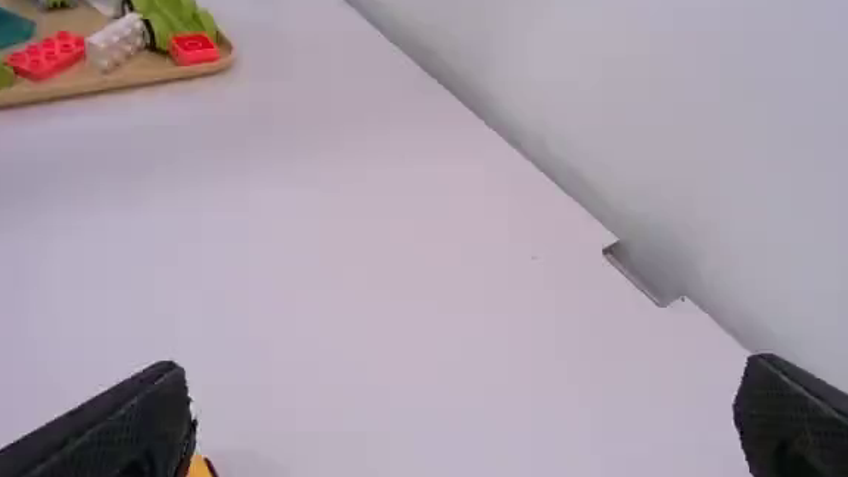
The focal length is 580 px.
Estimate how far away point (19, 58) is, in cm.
46.1
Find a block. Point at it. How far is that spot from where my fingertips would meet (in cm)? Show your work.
Where the fingertips would meet: at (466, 390), depth ≈ 9.5 cm
Block: at (50, 55), depth ≈ 47.4 cm
Forward = object depth - fingertip depth = 47.4 - 9.5 = 37.9 cm
Right of the fingertips ≈ -34.2 cm
Down from the fingertips ≈ -13.8 cm
Distance = sqrt(forward^2 + right^2 + down^2) = sqrt(37.9^2 + (-34.2)^2 + (-13.8)^2) = 52.9 cm
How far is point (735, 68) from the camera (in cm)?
40.3
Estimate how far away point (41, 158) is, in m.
0.400
